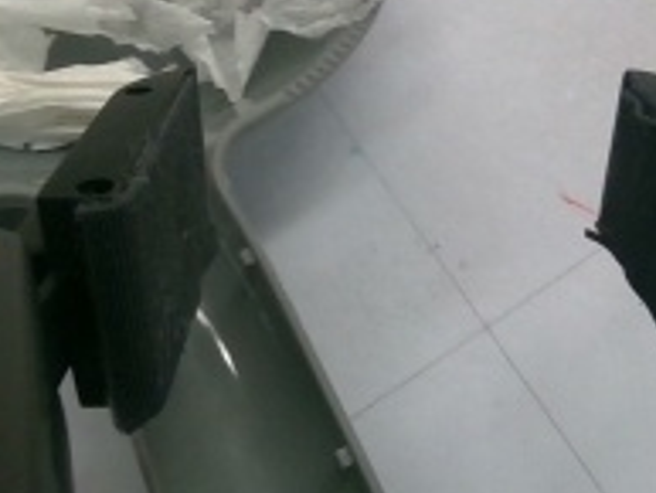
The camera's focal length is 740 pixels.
The depth of point column 531, row 8 is 7.7in.
The estimated depth of point column 52, row 79 from the camera is 5.7in.
In camera coordinates, point column 127, row 328 has a depth of 2.8in.
In this image, the depth of point column 324, row 185 is roughly 6.5in.
The distance of point column 531, row 8 from point column 494, row 256 is about 3.0in.
The direct distance between point column 463, row 453 and point column 582, row 396 works out to 1.2in.
